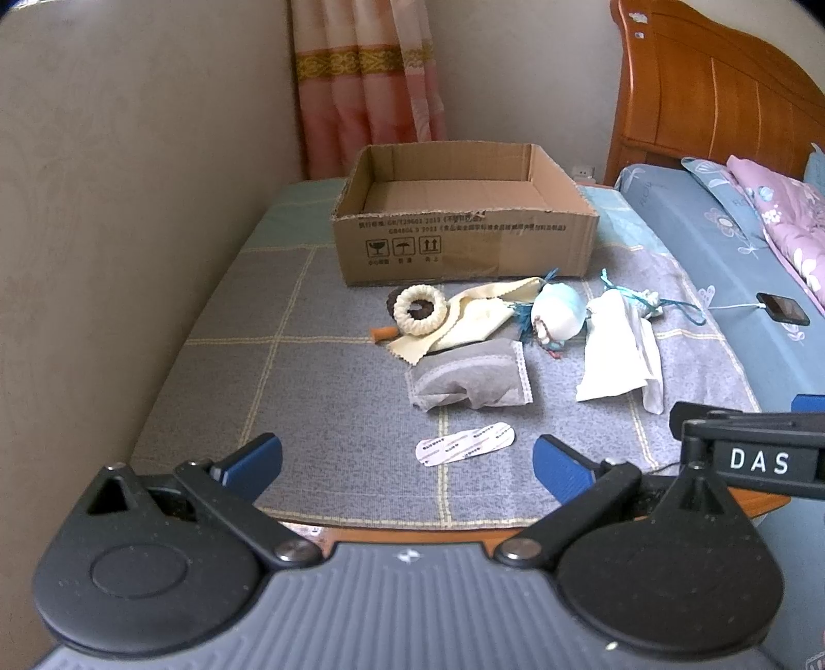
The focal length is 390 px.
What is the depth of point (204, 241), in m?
0.40
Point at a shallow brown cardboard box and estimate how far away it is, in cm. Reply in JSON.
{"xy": [511, 213], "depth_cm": 31.9}
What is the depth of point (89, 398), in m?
0.22
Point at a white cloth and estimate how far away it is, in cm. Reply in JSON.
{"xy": [623, 359], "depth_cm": 25.6}
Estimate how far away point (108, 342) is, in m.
0.25
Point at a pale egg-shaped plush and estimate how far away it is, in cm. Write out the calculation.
Position in the image: (560, 310)
Edges: (553, 283), (563, 341)
Span in the image = √((563 - 553)² + (341 - 283)²) = 59 px
Physical span ≈ 4.8 cm
Distance = focal length × physical span / span in the image = 390 × 4.8 / 59 = 31.7 cm
